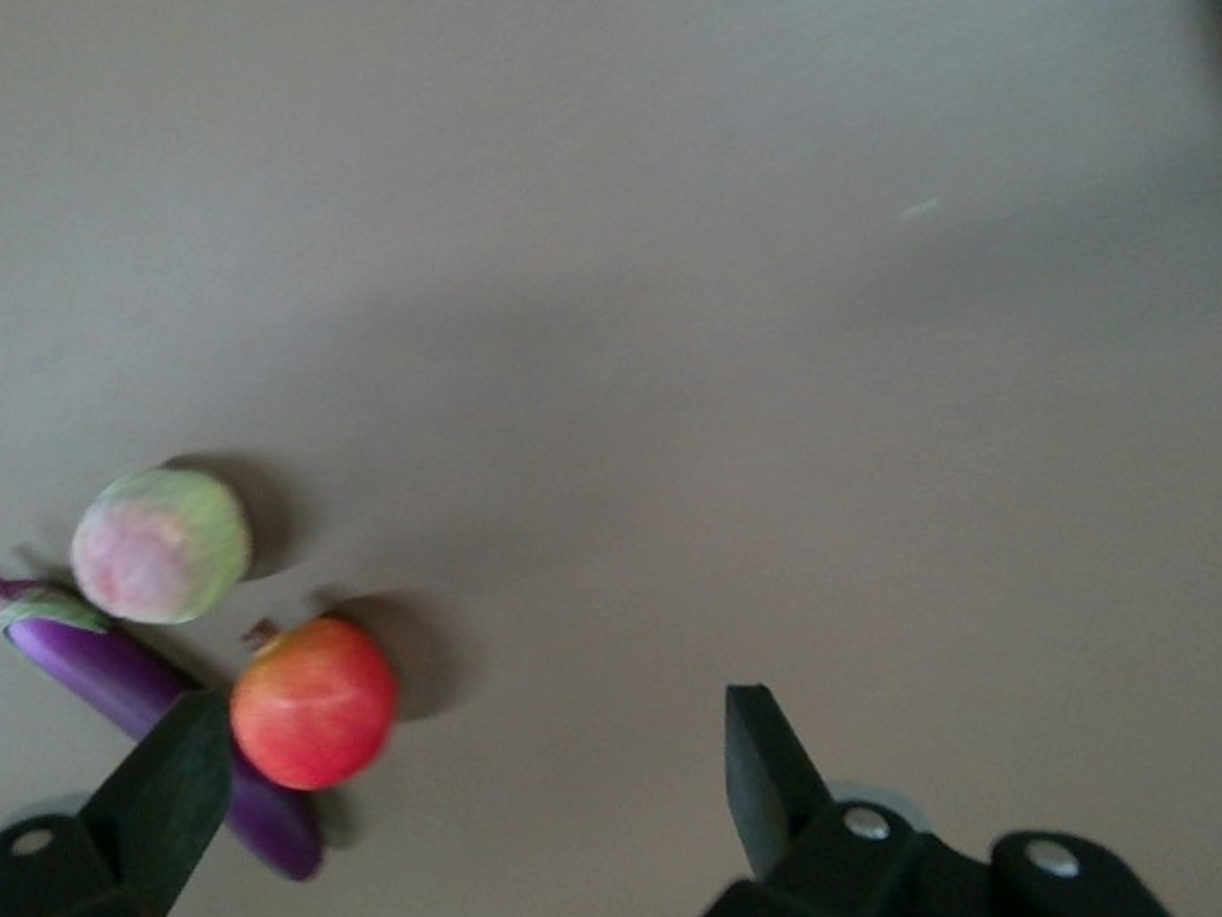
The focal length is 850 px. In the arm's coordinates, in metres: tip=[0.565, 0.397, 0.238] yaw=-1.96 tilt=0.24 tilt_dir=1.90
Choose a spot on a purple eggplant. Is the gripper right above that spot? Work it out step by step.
Purple eggplant: at (44, 621)
Where the gripper would land: (597, 386)
Error right in the picture ≈ -0.278 m
Error up in the picture ≈ -0.123 m
Picture right, in the arm's axes = (cos(yaw), sin(yaw)) = (cos(-1.96), sin(-1.96)) = (-0.379, -0.925)
Picture up, in the arm's axes = (-sin(yaw), cos(yaw)) = (0.925, -0.379)
Move = error right · picture right + error up · picture up = -0.278 · (-0.379, -0.925) + (-0.123) · (0.925, -0.379) = (-0.008, 0.304) m
Target = tip + move = (0.565, 0.397) + (-0.008, 0.304) = (0.557, 0.701) m
Distance to move = √((-0.008)² + 0.304²) = 0.304 m
Lined up (within 0.02 m)? 0.304 ≥ 0.02, so no
